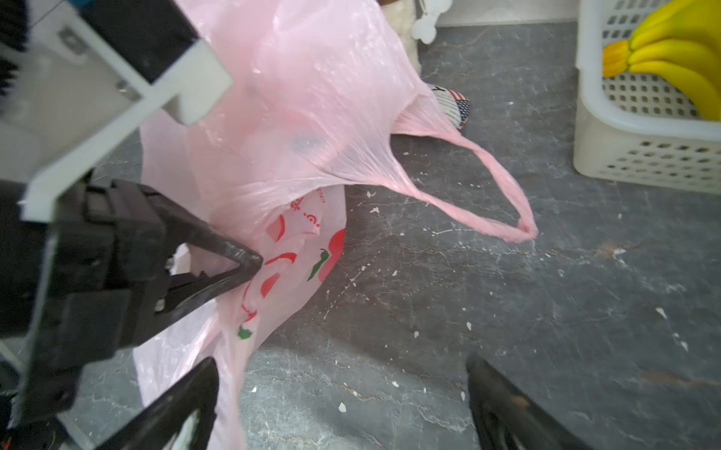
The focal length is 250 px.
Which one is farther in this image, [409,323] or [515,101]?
[515,101]

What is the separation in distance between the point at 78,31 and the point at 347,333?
0.263 meters

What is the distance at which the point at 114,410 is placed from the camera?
29.8 cm

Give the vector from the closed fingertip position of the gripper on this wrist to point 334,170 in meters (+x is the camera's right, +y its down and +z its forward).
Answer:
(-0.009, -0.082, 0.060)

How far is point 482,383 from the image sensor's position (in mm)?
84

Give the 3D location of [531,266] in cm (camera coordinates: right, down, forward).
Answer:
(18.1, 3.8, 24.8)

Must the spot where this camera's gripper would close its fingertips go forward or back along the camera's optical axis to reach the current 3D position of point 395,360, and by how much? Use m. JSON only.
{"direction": "forward", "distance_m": 0.150}

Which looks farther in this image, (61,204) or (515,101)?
(515,101)

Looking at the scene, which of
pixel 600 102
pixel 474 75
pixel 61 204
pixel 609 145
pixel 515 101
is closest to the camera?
pixel 61 204

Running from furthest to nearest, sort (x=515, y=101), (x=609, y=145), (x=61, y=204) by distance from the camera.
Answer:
1. (x=515, y=101)
2. (x=609, y=145)
3. (x=61, y=204)

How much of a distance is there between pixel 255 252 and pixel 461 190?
0.799ft

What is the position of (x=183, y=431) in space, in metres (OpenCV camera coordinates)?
(-0.050, 0.059, 0.078)

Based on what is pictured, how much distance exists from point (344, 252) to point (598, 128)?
0.837 ft

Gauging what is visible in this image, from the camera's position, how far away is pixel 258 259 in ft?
0.532

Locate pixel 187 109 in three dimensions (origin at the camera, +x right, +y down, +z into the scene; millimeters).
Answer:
(-68, -46, 107)

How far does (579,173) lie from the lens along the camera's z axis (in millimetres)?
266

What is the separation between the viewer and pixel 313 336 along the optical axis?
0.274 metres

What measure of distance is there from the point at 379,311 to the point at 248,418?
6.61 inches

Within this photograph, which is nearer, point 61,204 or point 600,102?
point 61,204

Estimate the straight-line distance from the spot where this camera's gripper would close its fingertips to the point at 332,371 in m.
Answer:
0.183

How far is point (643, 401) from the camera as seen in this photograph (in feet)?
0.631

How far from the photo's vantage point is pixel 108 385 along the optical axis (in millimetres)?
313

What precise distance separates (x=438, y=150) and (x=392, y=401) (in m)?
0.273

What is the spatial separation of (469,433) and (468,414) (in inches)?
0.49

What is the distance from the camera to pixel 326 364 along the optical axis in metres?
0.259

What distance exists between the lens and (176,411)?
0.071m

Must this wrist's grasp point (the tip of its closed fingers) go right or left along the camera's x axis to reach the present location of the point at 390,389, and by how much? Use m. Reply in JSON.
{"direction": "right", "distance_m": 0.040}
